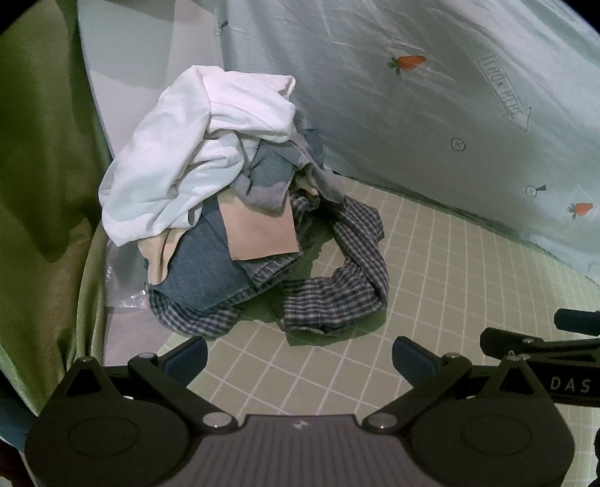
* **pixel (116, 234) depth (from camera) (millimetres):** 347
* **pixel (459, 283) depth (from camera) (millimetres):** 382
* **pixel (125, 205) observed depth (millimetres):** 344
* **Euclidean pixel (490, 208)–pixel (116, 234) (millimetres):** 736
* **distance to pixel (447, 197) minus distance to pixel (421, 410) (millimetres):** 498
